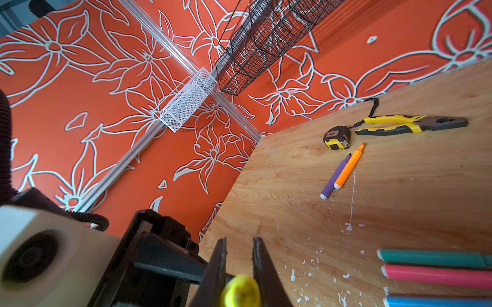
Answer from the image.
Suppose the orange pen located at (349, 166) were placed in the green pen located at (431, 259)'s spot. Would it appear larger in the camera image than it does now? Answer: yes
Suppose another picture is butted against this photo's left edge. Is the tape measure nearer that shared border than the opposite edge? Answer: no
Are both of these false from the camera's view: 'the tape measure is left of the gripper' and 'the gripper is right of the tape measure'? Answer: yes
